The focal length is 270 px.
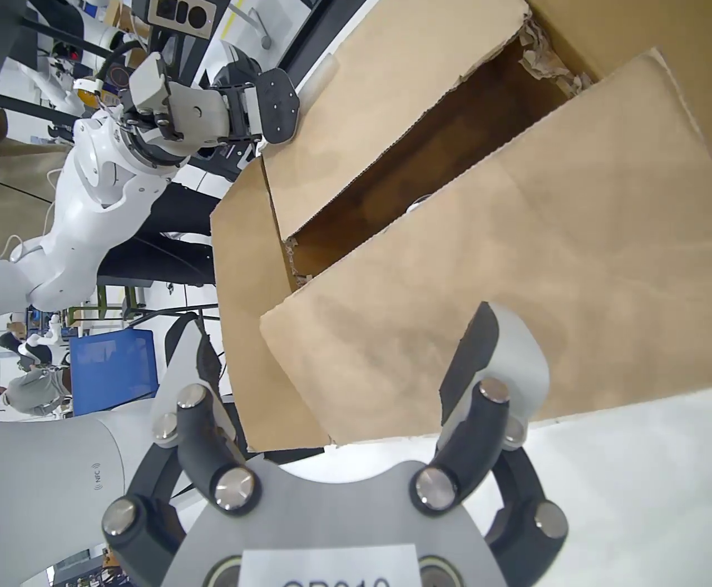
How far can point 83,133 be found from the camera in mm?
275

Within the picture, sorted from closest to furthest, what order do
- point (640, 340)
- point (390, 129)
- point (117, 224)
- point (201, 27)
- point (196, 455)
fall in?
point (196, 455) → point (640, 340) → point (390, 129) → point (201, 27) → point (117, 224)

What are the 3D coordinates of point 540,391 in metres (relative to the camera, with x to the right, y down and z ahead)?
(0.052, 0.028, 0.074)

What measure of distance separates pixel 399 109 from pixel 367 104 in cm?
3.2

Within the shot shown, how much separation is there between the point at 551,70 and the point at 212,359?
0.704 feet

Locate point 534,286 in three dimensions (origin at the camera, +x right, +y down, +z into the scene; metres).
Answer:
(0.084, -0.002, 0.123)

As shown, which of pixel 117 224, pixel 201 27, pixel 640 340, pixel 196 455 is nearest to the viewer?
pixel 196 455

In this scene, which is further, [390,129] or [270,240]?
[270,240]

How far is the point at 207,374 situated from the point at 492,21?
0.227 m

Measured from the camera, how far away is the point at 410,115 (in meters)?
0.175

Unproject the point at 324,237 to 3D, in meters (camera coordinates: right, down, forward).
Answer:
(-0.032, -0.060, 0.305)

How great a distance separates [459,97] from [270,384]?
0.327m

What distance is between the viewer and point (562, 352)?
0.123m

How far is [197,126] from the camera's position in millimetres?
236

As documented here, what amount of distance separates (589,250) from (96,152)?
16.85 inches

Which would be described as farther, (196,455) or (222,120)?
(222,120)

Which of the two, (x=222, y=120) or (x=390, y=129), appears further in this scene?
(x=222, y=120)

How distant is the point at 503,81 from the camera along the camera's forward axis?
0.768 feet

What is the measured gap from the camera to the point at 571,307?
0.118 metres

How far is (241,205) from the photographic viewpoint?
1.004 feet

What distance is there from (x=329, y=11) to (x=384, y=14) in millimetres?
797

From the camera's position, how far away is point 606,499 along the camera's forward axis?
222mm

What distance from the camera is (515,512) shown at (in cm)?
6.4
